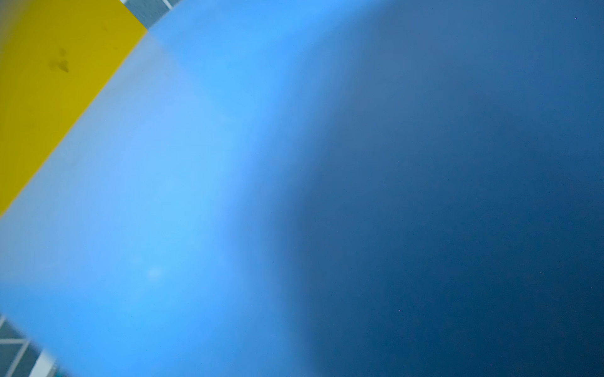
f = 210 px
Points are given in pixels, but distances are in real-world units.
For the log: distance between the spot at pixel (76, 11) and the spot at pixel (66, 52)? 3.1 centimeters
Along the viewing direction, how far away is the spot at pixel (87, 84)? 14.6 centimeters
Range to the spot at pixel (101, 34)? 15.6 centimeters
What depth does the camera see the spot at pixel (58, 88) at? 13.7 centimeters
